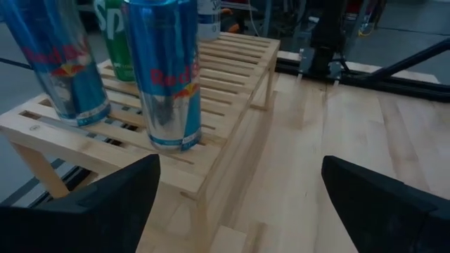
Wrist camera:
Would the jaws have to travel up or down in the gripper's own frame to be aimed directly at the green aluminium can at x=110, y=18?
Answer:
up
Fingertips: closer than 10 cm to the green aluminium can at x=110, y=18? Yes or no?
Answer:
no
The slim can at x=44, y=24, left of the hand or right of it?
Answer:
left
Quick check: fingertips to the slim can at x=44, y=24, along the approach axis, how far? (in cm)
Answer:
9.6
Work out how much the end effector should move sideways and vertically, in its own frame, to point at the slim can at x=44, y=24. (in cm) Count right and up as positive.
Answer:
(-15.3, 7.2)
